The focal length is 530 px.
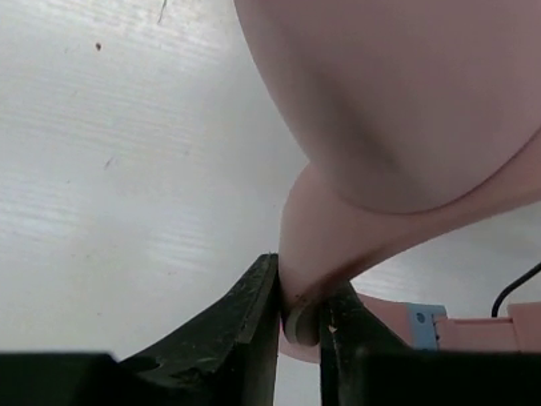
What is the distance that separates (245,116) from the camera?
343 millimetres

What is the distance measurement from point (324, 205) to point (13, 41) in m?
0.28

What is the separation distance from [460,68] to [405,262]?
31.6cm

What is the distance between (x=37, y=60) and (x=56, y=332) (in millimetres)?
189

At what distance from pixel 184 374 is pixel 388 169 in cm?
5.0

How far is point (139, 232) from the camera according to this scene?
1.200 feet

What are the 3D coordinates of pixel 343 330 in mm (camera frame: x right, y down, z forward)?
(13, 23, 91)

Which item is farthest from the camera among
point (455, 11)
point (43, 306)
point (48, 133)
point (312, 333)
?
point (43, 306)

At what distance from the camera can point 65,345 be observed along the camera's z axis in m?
0.39

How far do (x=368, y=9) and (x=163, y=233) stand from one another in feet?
0.99

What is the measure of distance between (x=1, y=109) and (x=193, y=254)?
0.490 ft

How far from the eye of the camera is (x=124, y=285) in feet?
1.24

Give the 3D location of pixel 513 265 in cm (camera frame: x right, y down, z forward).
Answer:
(18.8, 4.9, 38.7)

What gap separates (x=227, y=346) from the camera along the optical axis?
0.280 ft

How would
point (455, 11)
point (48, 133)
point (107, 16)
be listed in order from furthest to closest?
point (48, 133), point (107, 16), point (455, 11)

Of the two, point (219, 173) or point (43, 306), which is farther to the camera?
point (43, 306)

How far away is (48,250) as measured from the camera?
36.7cm

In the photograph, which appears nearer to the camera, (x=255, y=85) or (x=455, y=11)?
(x=455, y=11)

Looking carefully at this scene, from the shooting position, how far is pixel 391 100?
0.09 metres

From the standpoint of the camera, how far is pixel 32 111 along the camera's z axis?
0.34 m

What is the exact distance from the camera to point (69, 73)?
33.0 cm

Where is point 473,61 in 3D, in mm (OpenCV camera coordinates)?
(33, -23, 81)

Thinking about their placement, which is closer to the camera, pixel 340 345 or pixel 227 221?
pixel 340 345
